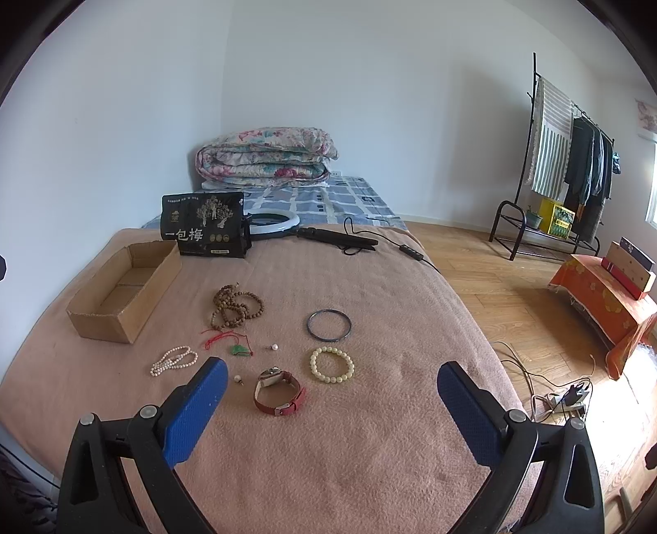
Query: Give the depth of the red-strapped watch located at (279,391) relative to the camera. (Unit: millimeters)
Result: Approximately 280mm.
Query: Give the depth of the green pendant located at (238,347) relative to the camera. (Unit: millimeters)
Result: Approximately 332mm.
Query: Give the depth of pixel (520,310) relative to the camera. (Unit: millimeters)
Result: Approximately 988mm.
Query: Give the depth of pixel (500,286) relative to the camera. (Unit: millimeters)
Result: Approximately 1179mm.
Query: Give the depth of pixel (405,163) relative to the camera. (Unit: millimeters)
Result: Approximately 1698mm.
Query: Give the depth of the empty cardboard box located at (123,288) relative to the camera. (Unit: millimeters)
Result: Approximately 419mm.
